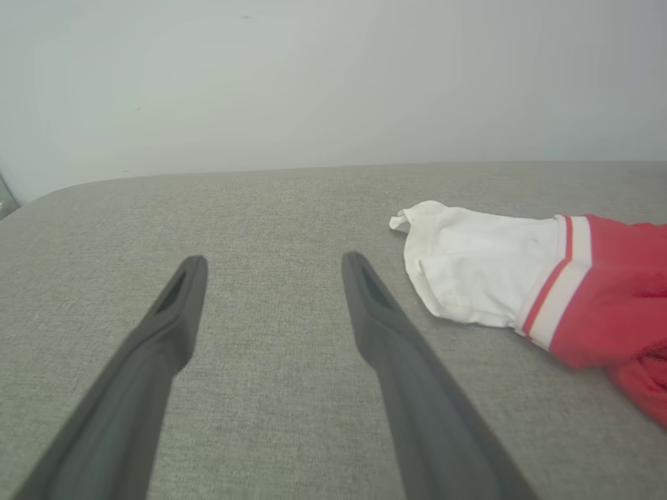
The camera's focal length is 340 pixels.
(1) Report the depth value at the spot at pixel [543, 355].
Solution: 19 cm
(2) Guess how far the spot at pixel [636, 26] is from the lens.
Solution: 50 cm
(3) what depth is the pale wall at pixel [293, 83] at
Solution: 52 cm
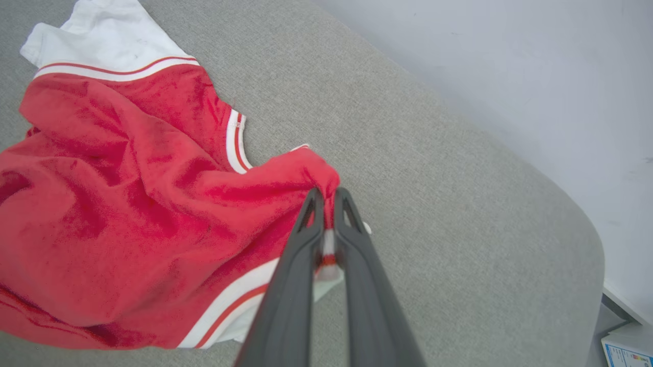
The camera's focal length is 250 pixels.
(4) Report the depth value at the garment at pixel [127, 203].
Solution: 18 cm
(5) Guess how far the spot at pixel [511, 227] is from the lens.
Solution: 28 cm
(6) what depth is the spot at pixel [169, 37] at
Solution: 26 cm
